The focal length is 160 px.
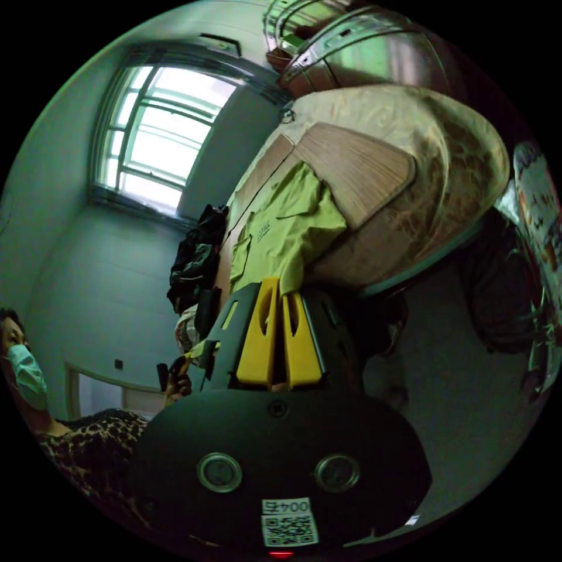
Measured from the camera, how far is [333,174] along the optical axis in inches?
17.56

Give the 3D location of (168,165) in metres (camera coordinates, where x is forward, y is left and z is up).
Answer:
(2.148, 2.203, 2.318)

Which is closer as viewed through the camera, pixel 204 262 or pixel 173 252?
pixel 204 262

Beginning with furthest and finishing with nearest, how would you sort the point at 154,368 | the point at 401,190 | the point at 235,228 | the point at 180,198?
the point at 180,198 > the point at 154,368 > the point at 235,228 > the point at 401,190

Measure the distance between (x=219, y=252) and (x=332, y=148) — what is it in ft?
4.254

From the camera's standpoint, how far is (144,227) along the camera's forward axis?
8.332 ft

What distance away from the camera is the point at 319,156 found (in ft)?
1.778

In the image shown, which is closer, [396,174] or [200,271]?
[396,174]

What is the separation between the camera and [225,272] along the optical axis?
3.748ft

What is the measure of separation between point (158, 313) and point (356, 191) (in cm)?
309.0

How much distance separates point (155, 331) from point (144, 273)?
1.077 meters

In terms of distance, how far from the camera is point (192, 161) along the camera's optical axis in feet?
7.274

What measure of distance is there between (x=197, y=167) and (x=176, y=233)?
148.1 centimetres

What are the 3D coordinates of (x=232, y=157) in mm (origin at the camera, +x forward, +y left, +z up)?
(2104, 836, 2107)

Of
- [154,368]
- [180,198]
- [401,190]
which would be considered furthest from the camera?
[180,198]

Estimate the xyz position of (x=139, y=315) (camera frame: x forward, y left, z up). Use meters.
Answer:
(2.052, 2.381, -0.479)

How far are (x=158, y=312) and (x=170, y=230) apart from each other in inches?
70.65

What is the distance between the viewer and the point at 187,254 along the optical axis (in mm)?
1523

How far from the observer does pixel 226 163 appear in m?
2.179

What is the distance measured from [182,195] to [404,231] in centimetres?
360.8

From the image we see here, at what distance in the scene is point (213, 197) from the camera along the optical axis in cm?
267.7

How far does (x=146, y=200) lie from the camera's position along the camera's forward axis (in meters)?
2.423

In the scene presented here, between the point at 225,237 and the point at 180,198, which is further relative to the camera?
the point at 180,198
